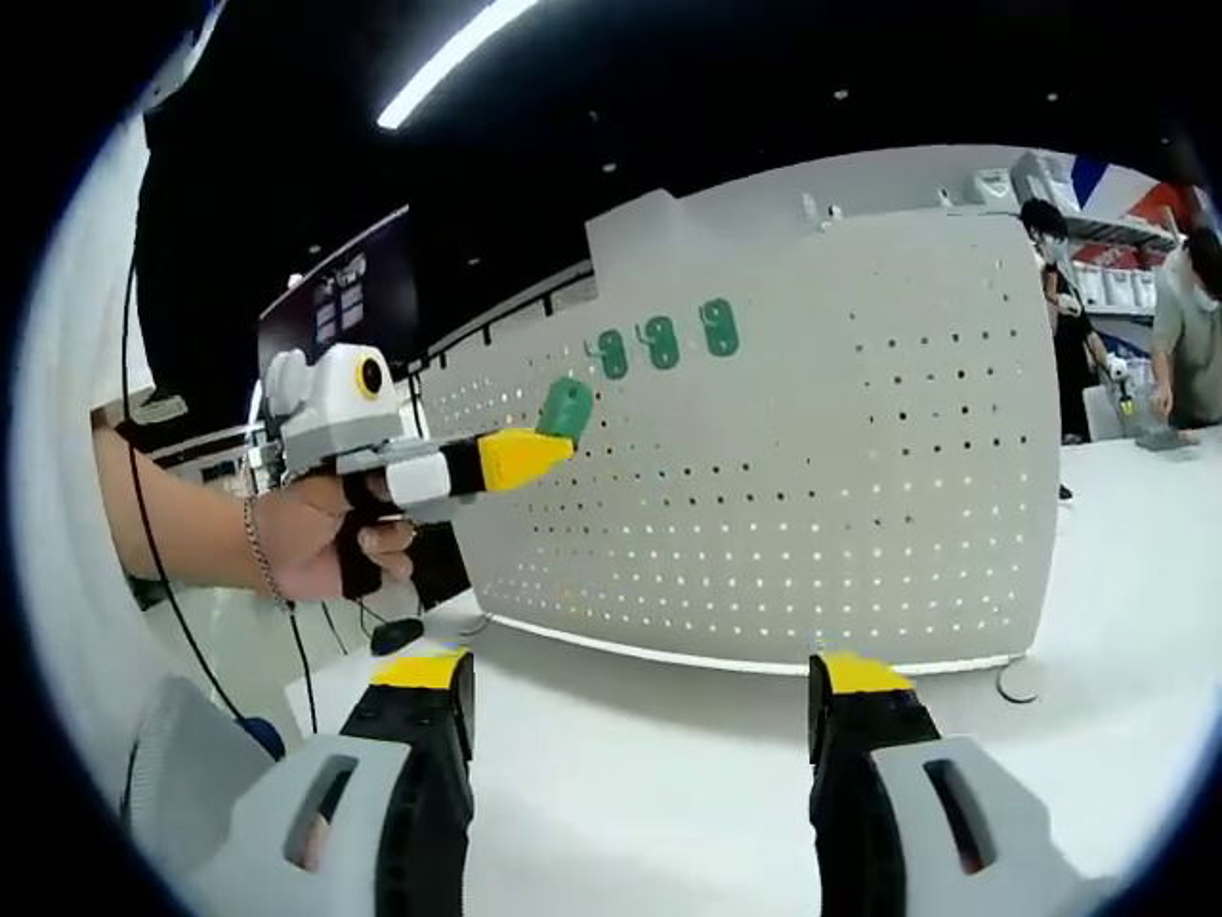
> Camera distance of the board? Round it.
About 12 inches.
> Not the length, the width: how wide is the hook? Round it.
roughly 1 inch
> Which one is deeper in the image, the hook or the worktop?
The more distant is the worktop.
